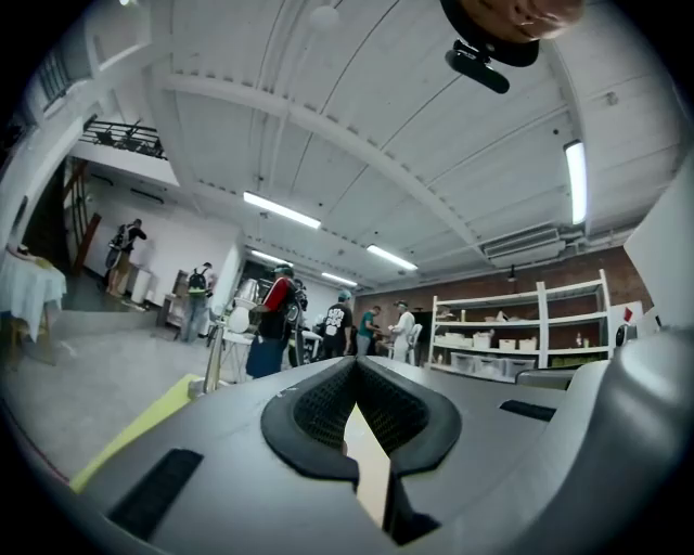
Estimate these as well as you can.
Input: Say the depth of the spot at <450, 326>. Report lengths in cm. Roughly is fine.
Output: 301
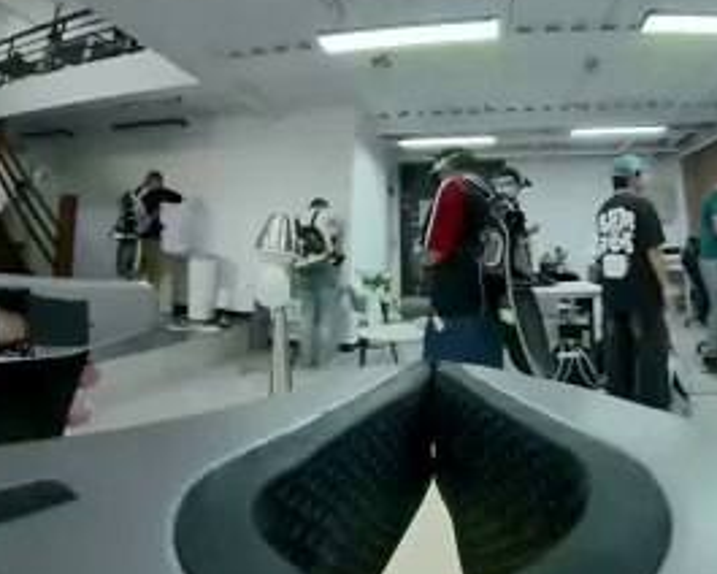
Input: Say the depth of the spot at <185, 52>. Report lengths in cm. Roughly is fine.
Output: 304
